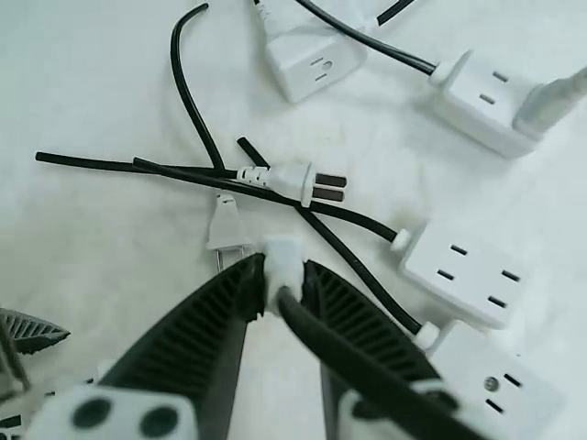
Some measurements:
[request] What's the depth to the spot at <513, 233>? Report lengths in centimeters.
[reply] 18.6 cm
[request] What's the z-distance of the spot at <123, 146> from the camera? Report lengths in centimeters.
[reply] 24.5 cm
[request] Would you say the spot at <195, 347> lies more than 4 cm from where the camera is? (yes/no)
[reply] Yes
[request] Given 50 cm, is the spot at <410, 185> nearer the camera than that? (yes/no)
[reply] Yes
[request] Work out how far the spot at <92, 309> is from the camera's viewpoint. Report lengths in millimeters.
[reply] 224 mm
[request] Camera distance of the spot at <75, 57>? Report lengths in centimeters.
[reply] 27.1 cm
